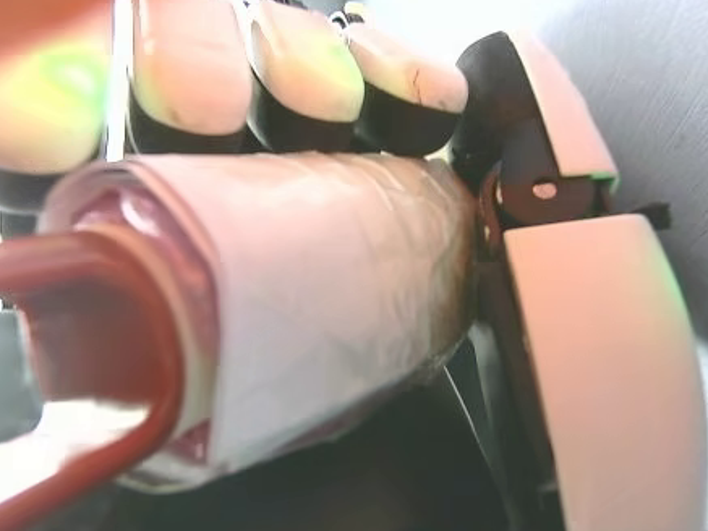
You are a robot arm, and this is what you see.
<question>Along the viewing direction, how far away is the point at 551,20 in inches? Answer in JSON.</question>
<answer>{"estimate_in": 6.7}</answer>
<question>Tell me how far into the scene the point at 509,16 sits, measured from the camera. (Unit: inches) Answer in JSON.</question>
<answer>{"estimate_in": 7.5}</answer>
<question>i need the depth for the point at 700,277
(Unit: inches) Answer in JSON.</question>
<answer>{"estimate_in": 6.7}</answer>
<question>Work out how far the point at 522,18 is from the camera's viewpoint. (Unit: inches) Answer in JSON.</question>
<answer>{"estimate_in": 7.2}</answer>
